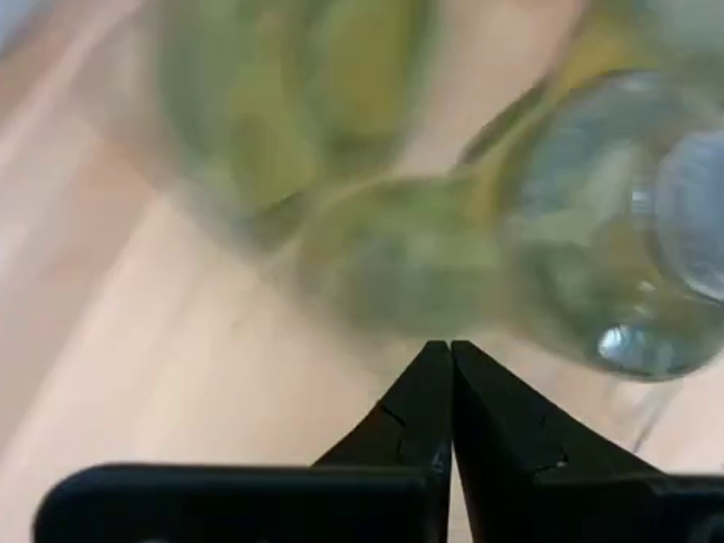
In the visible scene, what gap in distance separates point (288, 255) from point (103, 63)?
18.1 cm

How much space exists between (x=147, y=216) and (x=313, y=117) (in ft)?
0.412

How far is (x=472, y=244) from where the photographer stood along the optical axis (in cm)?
33.5

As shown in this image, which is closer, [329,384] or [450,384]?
[450,384]

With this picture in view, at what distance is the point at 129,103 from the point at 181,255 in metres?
0.113

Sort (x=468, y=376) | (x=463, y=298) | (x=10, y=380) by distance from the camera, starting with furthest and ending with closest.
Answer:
(x=463, y=298) → (x=10, y=380) → (x=468, y=376)

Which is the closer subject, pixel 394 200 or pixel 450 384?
pixel 450 384

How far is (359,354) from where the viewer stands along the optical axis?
0.297 metres

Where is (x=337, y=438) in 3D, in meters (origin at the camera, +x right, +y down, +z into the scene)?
(-0.013, 0.091, 0.279)

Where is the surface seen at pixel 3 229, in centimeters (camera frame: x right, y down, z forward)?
(-20.0, -2.4, 29.3)

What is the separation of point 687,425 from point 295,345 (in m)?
0.254

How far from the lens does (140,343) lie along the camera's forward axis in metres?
0.280

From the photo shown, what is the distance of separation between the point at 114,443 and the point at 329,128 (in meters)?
0.228

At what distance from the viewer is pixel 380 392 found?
0.291m

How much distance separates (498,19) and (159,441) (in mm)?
395

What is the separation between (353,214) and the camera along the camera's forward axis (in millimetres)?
329

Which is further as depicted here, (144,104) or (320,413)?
(144,104)

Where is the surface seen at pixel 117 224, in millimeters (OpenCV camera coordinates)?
(-143, -28, 304)

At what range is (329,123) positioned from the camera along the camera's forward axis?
13.70 inches

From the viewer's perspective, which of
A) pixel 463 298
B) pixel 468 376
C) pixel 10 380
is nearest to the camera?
pixel 468 376

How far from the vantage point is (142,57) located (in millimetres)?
348

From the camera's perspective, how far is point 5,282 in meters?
0.282

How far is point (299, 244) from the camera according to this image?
1.037ft
